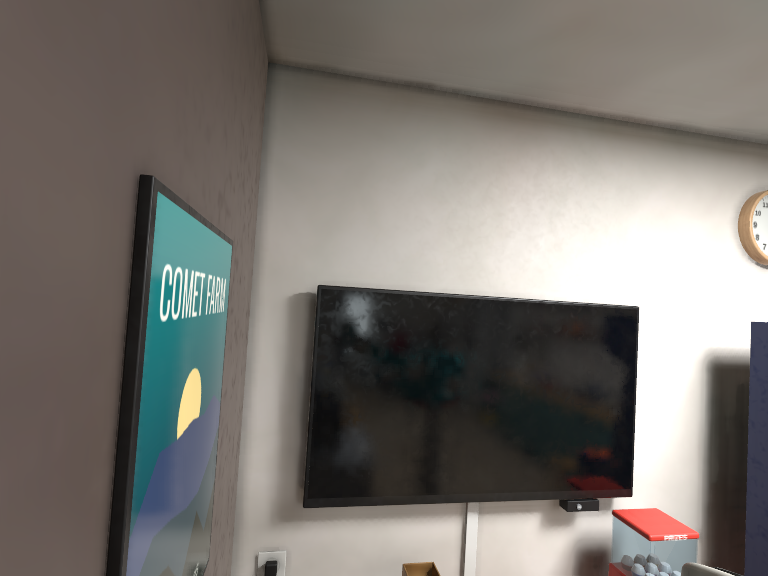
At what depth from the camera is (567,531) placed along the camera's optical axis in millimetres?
1448

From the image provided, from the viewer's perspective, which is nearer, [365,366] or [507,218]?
[365,366]

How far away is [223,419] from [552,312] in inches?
41.35

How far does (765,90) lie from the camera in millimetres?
1283

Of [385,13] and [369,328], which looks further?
[369,328]

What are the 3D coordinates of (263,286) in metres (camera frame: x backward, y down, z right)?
(-1.272, -0.005, -0.373)

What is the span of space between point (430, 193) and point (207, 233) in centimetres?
91.4

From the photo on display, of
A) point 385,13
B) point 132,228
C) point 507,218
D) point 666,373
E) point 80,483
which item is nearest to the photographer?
point 80,483

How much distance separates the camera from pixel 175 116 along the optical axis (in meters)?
0.476

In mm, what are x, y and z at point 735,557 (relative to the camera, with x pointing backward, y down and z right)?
(-1581, 1036, 1351)

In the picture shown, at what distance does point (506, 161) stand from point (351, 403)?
971 mm

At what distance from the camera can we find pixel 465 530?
1.367 meters

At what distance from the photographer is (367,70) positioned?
130.6 cm

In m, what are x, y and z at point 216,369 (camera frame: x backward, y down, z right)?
(-0.738, 0.146, -0.301)

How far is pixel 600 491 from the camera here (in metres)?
1.393

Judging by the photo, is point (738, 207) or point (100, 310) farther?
point (738, 207)

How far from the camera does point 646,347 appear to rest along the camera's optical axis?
152.9 cm

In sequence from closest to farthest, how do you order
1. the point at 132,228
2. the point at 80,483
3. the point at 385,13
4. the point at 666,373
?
the point at 80,483
the point at 132,228
the point at 385,13
the point at 666,373

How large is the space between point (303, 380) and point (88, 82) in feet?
3.571

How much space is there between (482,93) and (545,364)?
940 mm

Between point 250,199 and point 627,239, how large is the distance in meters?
1.331

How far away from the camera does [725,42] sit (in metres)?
1.076

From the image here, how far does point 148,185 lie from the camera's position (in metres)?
0.385
